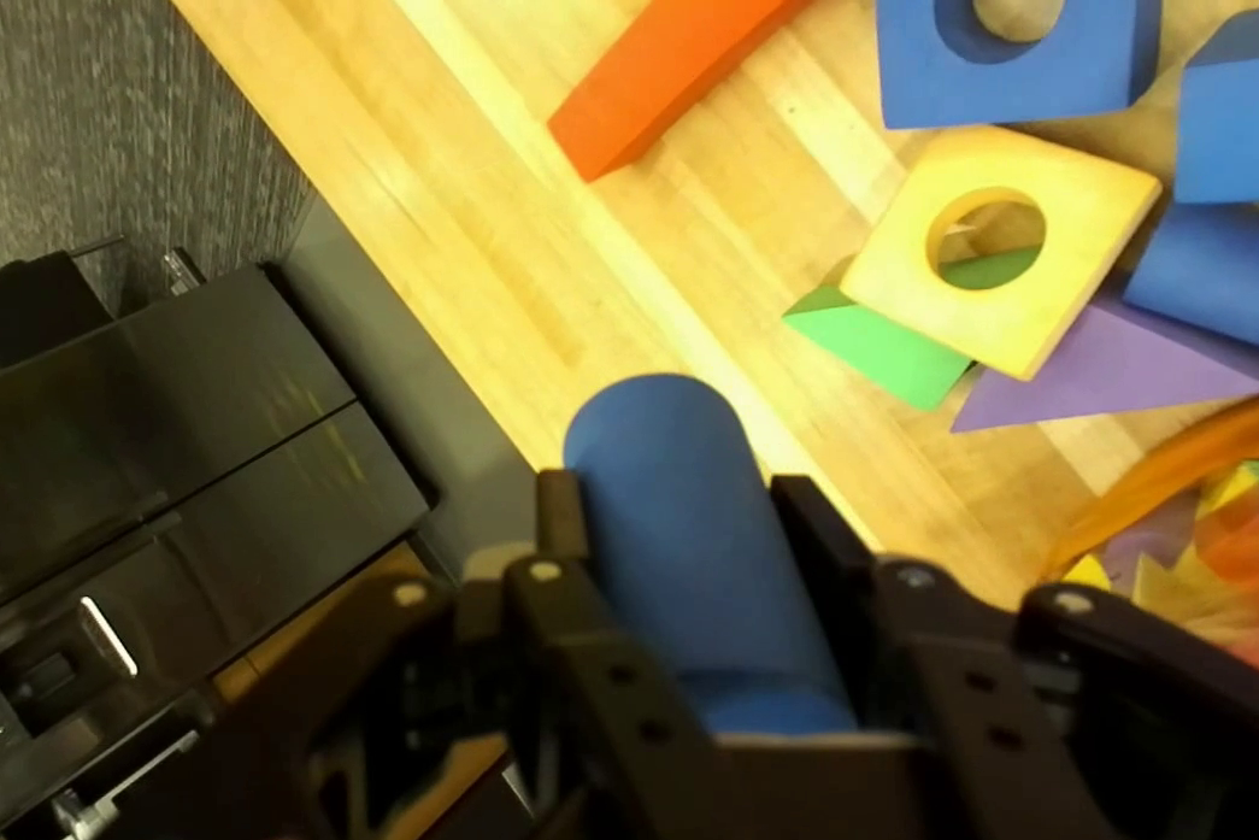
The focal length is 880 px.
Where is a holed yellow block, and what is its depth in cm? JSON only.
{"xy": [983, 166], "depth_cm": 31.4}
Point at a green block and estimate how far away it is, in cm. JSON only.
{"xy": [909, 363], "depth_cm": 35.6}
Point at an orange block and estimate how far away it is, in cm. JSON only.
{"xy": [689, 40], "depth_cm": 35.8}
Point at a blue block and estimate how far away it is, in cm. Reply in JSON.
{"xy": [962, 76], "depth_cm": 29.6}
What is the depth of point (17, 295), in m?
2.51
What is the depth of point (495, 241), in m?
0.54
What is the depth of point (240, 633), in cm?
218.8
